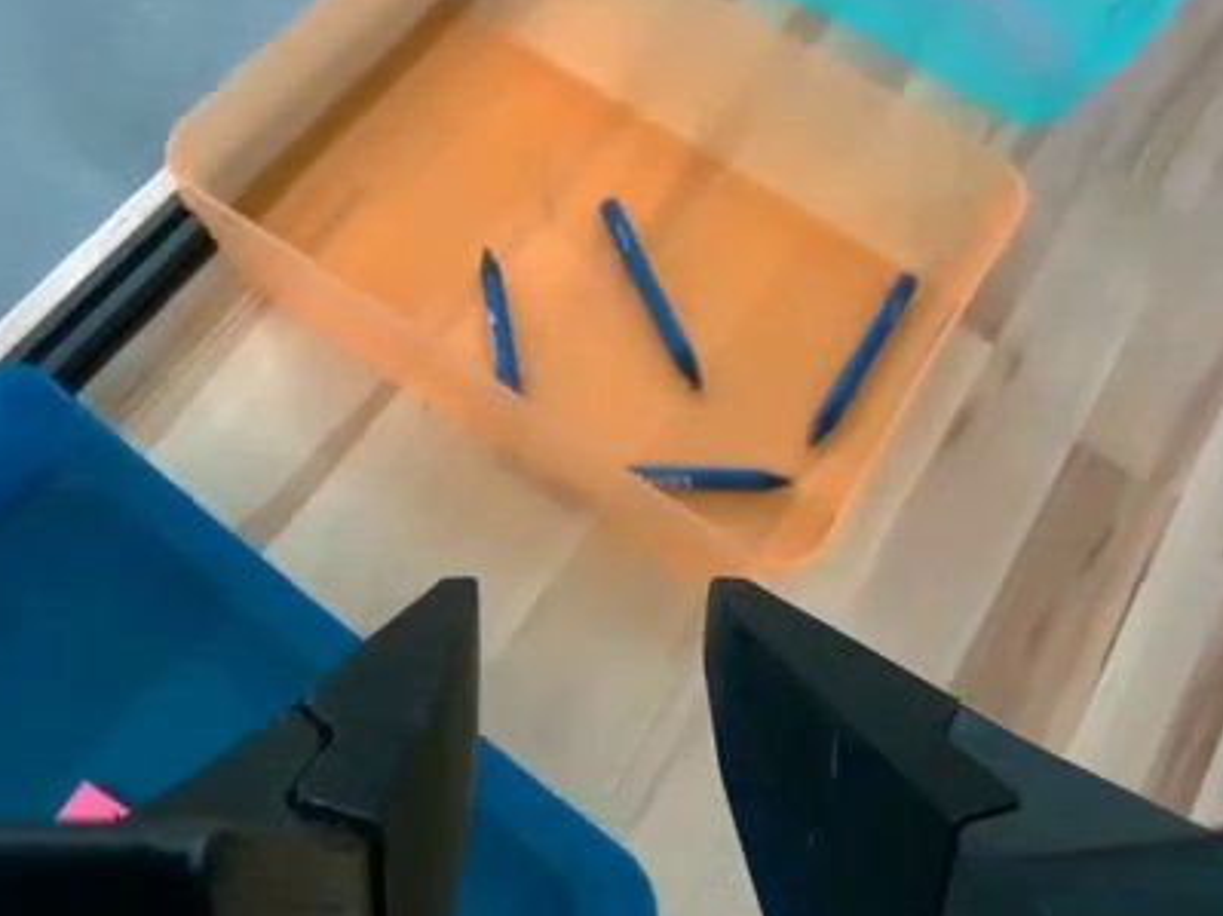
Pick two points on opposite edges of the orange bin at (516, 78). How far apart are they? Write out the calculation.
Physical span ≈ 27.2 cm
Edge pixels: (300, 16), (906, 401)
Span in pixels = √((906 - 300)² + (401 - 16)²) = 718 px
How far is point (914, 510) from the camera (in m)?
0.372
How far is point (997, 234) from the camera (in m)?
0.356
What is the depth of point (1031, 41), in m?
0.462
